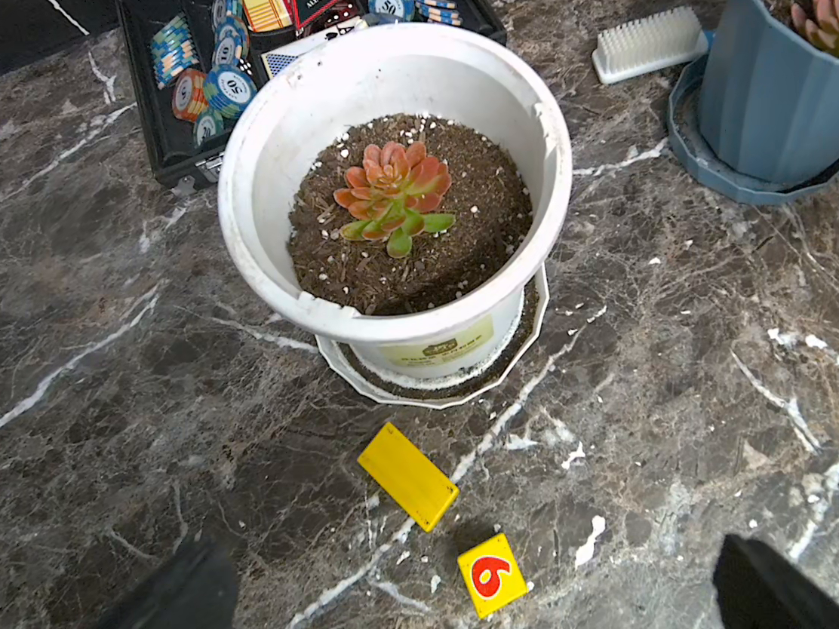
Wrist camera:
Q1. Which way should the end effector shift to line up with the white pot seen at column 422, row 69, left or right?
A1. left

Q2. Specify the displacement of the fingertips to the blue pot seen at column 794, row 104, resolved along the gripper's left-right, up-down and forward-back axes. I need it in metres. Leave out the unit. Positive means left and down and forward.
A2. [-0.191, -0.037, 0.248]

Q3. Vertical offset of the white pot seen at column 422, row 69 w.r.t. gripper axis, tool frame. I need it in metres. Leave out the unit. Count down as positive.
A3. -0.056

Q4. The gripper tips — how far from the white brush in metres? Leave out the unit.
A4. 0.413

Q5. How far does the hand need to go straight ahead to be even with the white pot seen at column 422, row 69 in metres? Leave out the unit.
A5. 0.236

